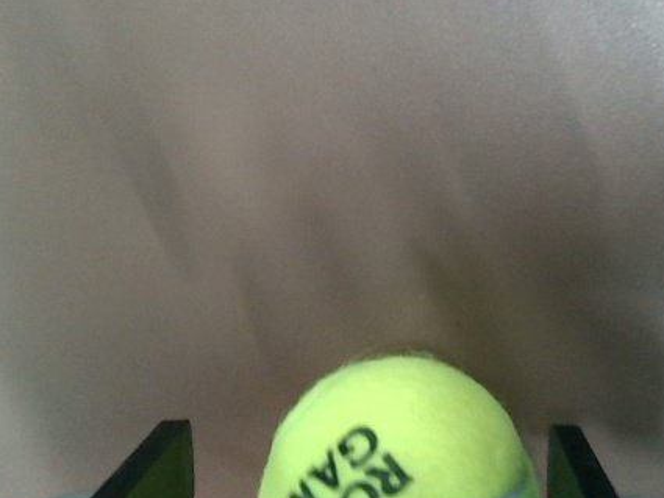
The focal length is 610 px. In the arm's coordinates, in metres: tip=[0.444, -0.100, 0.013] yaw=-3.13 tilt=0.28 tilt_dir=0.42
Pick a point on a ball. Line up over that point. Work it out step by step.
Ball: at (400, 475)
Where the gripper would land: (376, 439)
Offset right in the picture ≈ 0.017 m
Offset up in the picture ≈ 0.018 m, after correcting for the viewing angle (in raw pixels, the point is below the landing spot)
Picture right, in the arm's axes = (cos(yaw), sin(yaw)) = (cos(-3.13), sin(-3.13)) = (-1.000, -0.012)
Picture up, in the arm's axes = (-sin(yaw), cos(yaw)) = (0.012, -1.000)
Move = offset right × picture right + offset up × picture up = 0.017 × (-1.000, -0.012) + 0.018 × (0.012, -1.000) = (-0.017, -0.018) m
New position = tip + move = (0.444, -0.100) + (-0.017, -0.018) = (0.427, -0.118) m
Length of the move = √((-0.017)² + (-0.018)²) = 0.025 m
Lined up before the move (within 0.02 m)? 0.025 ≥ 0.02, so no
